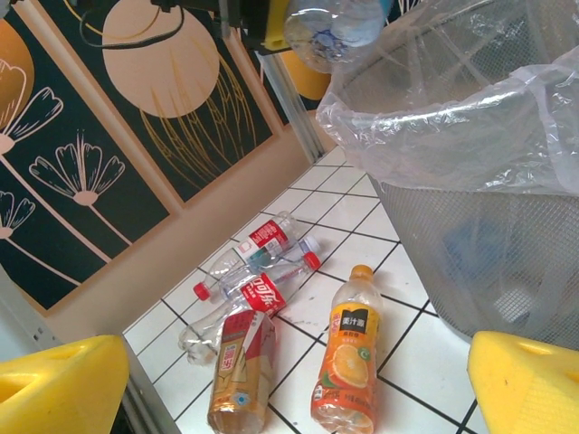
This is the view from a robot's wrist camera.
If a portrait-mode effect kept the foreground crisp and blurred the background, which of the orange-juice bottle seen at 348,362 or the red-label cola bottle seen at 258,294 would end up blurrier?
The red-label cola bottle.
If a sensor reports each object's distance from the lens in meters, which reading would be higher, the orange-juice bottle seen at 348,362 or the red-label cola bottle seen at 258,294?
The red-label cola bottle.
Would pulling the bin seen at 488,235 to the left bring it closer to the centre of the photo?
Yes.
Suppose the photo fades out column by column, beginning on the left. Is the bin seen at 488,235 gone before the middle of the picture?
No.
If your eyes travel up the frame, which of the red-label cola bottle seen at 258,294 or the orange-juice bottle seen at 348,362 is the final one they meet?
The red-label cola bottle.
